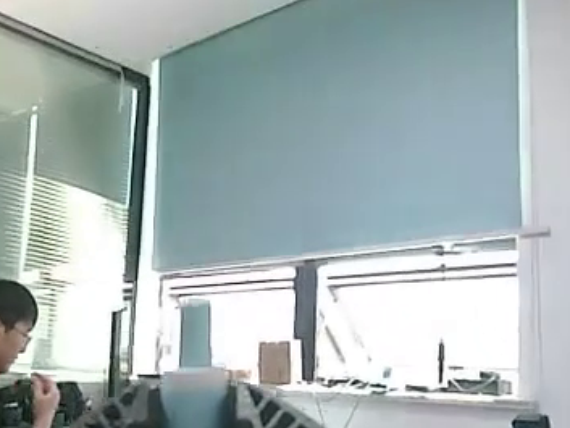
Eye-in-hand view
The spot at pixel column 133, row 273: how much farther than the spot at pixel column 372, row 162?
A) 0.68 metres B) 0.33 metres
A) 0.68 metres
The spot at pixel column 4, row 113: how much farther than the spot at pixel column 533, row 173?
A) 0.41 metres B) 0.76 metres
B) 0.76 metres
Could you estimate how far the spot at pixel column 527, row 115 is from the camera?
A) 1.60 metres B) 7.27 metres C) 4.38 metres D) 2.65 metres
D) 2.65 metres
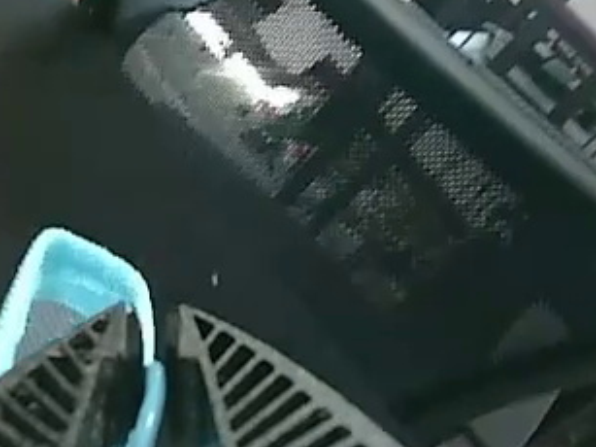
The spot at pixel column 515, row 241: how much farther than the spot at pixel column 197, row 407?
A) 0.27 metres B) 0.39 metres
B) 0.39 metres
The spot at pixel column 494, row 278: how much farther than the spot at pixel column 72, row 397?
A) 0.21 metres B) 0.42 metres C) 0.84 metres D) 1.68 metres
B) 0.42 metres
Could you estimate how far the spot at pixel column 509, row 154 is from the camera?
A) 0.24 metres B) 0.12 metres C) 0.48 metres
C) 0.48 metres
